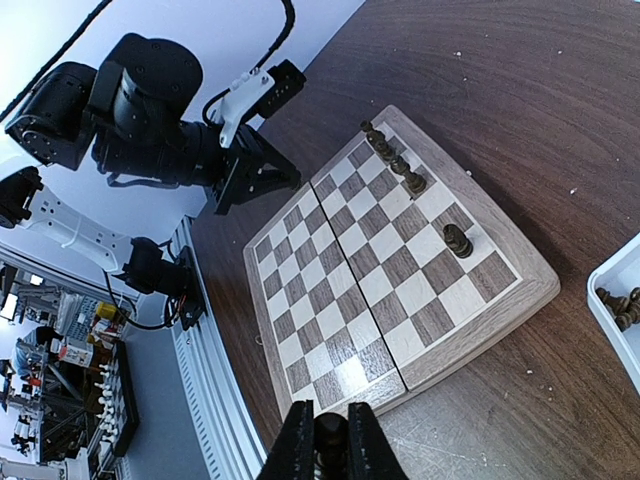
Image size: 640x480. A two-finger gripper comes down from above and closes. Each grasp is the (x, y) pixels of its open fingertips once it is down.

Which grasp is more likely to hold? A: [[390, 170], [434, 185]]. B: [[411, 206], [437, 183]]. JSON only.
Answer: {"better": "A", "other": "misses"}

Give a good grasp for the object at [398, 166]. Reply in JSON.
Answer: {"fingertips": [[402, 186], [421, 167]]}

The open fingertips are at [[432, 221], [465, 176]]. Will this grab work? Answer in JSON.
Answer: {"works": false, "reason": "misses"}

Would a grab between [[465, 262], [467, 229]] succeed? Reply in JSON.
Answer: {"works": true}

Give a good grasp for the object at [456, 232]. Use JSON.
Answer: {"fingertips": [[440, 237], [486, 251]]}

